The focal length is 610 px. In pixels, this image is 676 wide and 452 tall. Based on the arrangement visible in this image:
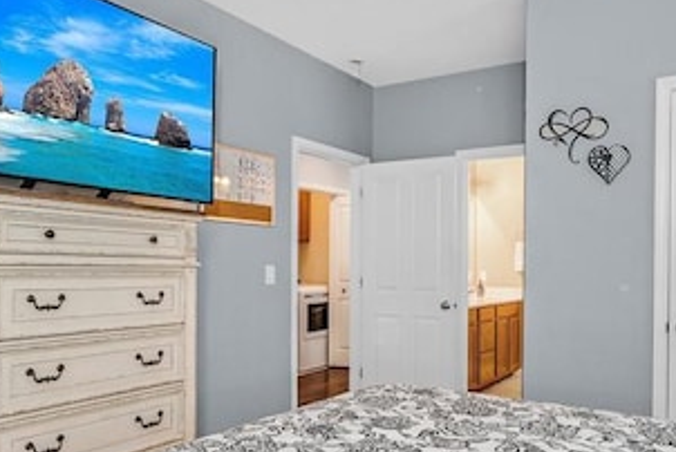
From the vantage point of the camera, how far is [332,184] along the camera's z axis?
6.66m

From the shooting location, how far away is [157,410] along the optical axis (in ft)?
8.71

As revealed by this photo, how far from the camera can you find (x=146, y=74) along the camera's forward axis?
3.05 m

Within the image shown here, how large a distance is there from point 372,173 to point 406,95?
69 centimetres

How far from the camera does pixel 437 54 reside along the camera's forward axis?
14.2 ft

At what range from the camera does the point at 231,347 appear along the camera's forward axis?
3.63 meters

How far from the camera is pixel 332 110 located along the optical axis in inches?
182

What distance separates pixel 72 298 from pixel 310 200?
16.8 feet

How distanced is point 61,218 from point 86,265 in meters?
0.20

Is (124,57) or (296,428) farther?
(124,57)

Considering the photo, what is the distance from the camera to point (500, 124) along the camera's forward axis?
444cm

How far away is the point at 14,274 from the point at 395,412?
54.7 inches

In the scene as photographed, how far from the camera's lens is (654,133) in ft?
9.47

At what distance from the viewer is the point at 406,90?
4.94 m

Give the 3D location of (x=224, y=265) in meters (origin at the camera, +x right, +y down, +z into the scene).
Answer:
(-0.64, 0.24, 3.65)

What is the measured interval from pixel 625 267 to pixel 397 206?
6.74ft

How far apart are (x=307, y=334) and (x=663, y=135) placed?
4393 mm

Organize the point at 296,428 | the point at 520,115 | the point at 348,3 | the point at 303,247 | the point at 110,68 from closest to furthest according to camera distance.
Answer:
the point at 296,428 → the point at 110,68 → the point at 348,3 → the point at 520,115 → the point at 303,247

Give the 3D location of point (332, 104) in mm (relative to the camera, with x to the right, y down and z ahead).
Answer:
(-18, -890, 4616)

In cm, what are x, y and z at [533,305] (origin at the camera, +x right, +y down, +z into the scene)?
(106, 43, 317)

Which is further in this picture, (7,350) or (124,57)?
(124,57)

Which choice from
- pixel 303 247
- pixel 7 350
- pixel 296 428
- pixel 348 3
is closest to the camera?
pixel 296 428
